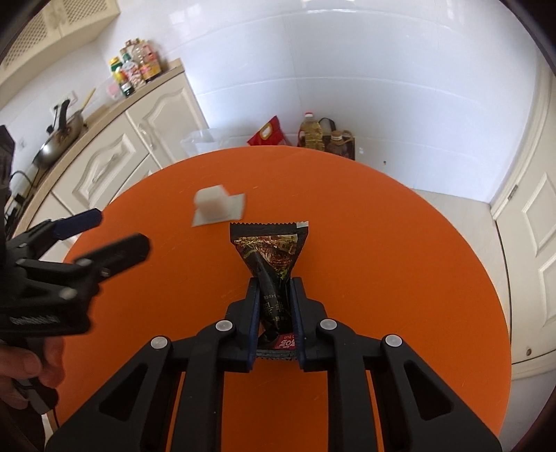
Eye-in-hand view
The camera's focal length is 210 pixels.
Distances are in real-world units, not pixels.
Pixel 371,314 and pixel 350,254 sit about 0.044m from each other.
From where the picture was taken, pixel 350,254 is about 0.137m away.
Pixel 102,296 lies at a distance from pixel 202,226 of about 0.135m.
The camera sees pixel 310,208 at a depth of 0.168m.
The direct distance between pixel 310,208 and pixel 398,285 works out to 0.089m.
